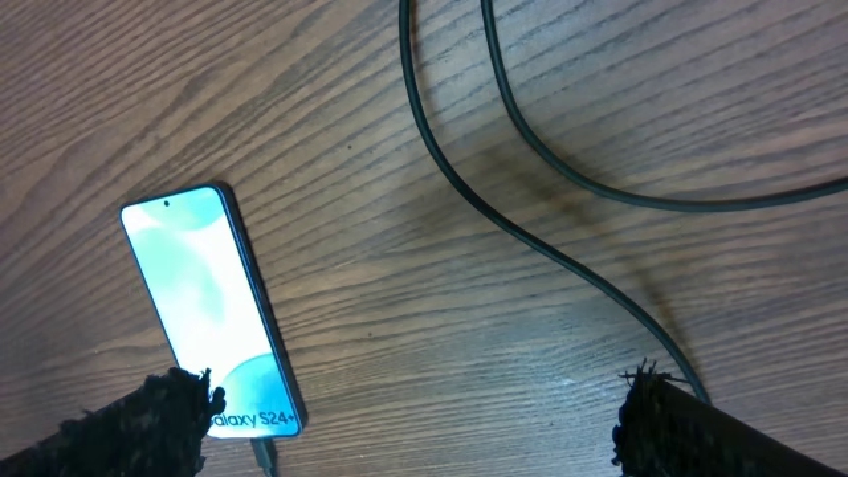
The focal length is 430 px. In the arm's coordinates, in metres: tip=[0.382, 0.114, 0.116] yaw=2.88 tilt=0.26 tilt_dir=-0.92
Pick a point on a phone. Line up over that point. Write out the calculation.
Phone: at (183, 229)
Spot straight below the gripper: (473, 239)
Error right in the picture ~ -0.161 m
Error up in the picture ~ -0.003 m
Picture right, in the arm's axes = (cos(yaw), sin(yaw)) = (cos(2.88), sin(2.88)) = (-0.966, 0.259)
Picture up, in the arm's axes = (-sin(yaw), cos(yaw)) = (-0.259, -0.966)
Move = error right * picture right + error up * picture up = -0.161 * (-0.966, 0.259) + (-0.003) * (-0.259, -0.966) = (0.156, -0.039) m
Goal = tip + move = (0.382, 0.114) + (0.156, -0.039) = (0.538, 0.075) m
Length of the move = sqrt(0.156**2 + (-0.039)**2) = 0.161 m
Lined up already (within 0.02 m)? 0.161 >= 0.02, so no
